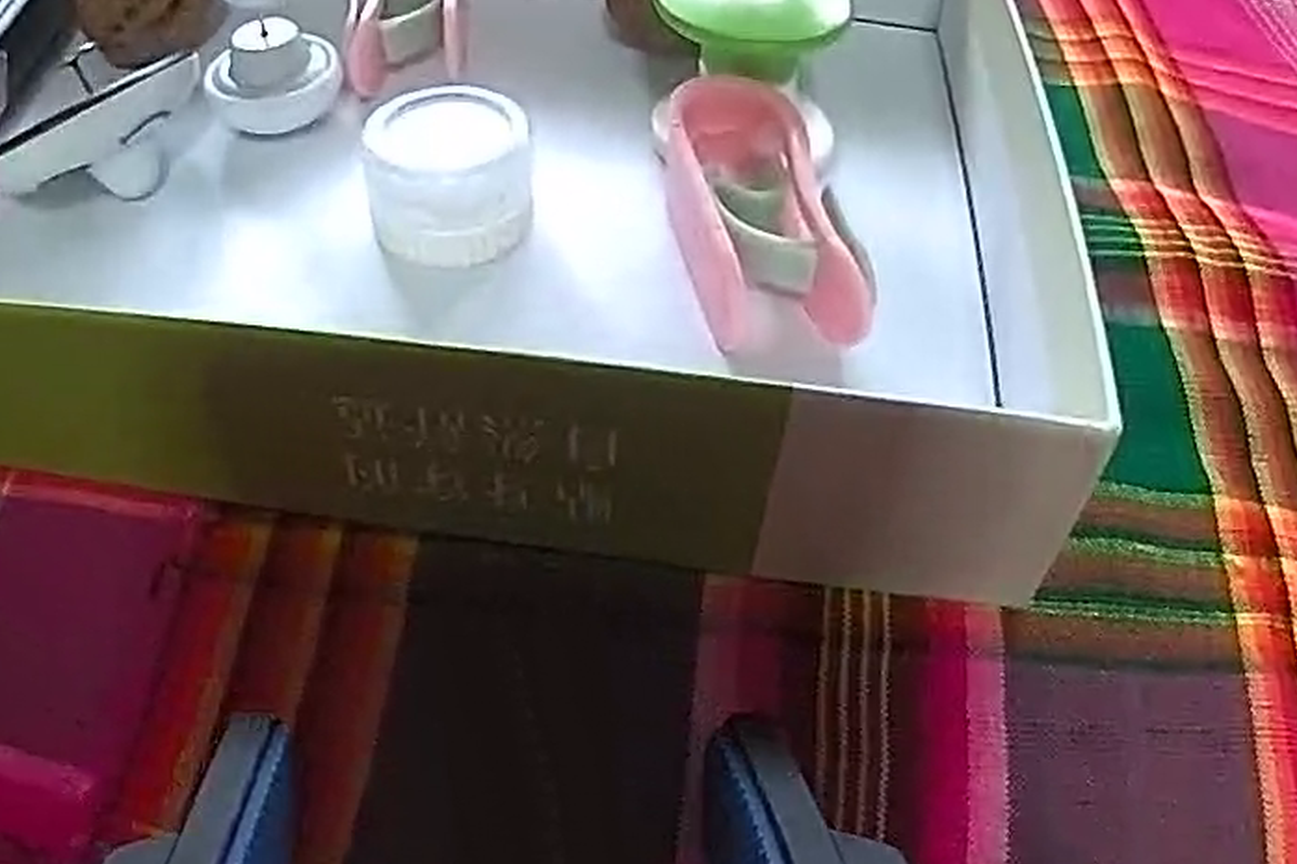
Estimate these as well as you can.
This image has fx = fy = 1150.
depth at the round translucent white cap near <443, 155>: 17.1 cm
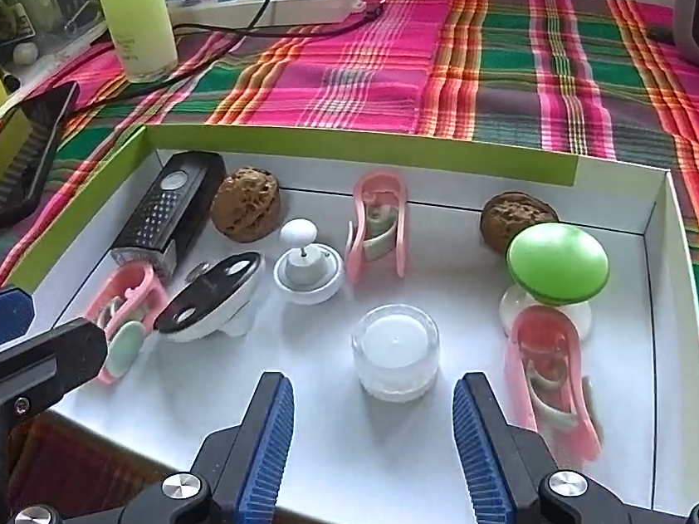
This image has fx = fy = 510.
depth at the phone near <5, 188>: 26.5 cm
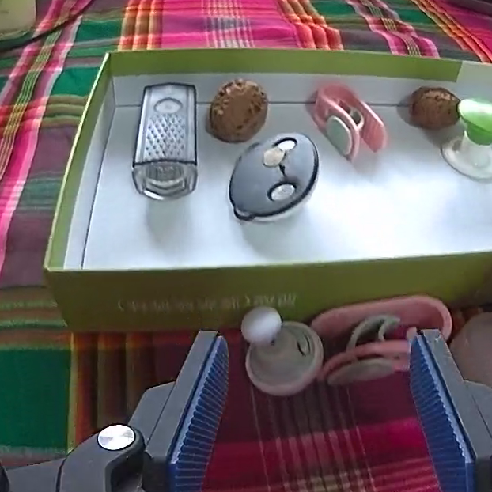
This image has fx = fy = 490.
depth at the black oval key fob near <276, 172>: 20.0 cm
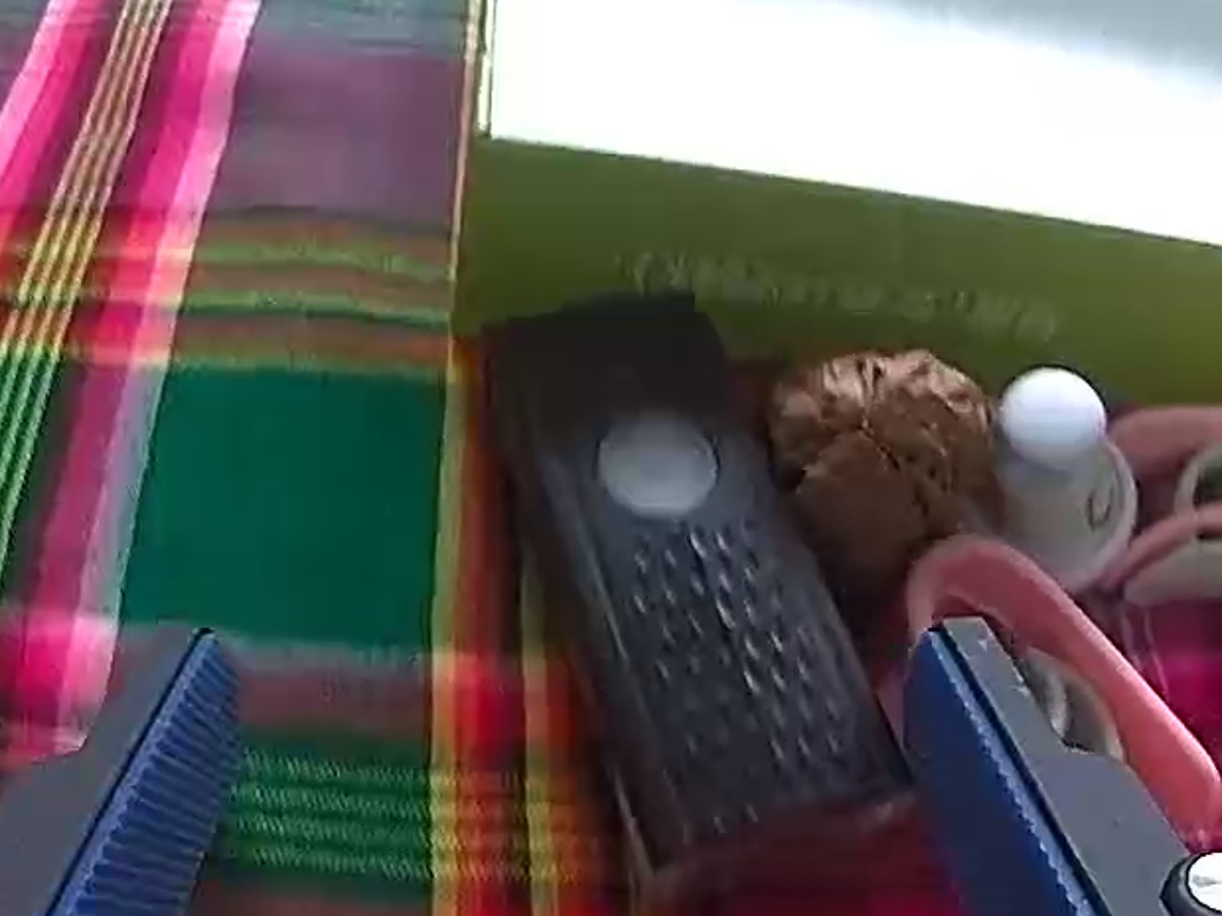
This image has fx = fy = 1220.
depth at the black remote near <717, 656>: 11.4 cm
